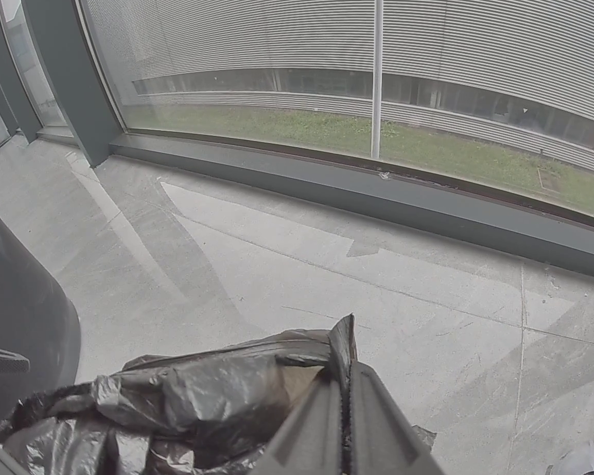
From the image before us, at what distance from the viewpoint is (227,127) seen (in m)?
0.578

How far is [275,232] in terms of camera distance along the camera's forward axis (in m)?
0.447

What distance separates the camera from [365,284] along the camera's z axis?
1.161 ft

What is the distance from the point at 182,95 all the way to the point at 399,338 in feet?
2.206

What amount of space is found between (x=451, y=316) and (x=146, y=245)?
0.522 m

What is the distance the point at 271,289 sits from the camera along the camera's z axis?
374 millimetres

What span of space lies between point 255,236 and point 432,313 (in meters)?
0.297

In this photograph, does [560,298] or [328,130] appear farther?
[328,130]

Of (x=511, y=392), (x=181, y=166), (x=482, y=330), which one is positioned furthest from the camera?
(x=181, y=166)

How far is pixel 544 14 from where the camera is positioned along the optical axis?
172mm

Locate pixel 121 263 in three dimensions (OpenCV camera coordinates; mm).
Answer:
(-329, 49, 460)

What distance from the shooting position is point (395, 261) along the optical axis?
1.206 feet

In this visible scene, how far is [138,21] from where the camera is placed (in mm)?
474

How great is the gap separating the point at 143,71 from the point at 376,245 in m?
0.714

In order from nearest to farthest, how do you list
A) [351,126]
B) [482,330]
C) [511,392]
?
1. [511,392]
2. [482,330]
3. [351,126]

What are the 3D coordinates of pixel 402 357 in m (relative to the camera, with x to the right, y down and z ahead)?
(0.119, 0.142, 0.279)

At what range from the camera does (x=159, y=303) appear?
0.390 metres

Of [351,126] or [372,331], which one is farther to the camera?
[351,126]

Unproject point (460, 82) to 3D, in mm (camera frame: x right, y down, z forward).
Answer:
(230, -226, 300)

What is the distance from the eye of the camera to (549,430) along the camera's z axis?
0.562ft

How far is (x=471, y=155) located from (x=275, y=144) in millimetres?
378

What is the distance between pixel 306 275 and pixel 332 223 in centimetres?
10.7

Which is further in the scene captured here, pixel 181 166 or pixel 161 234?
pixel 181 166
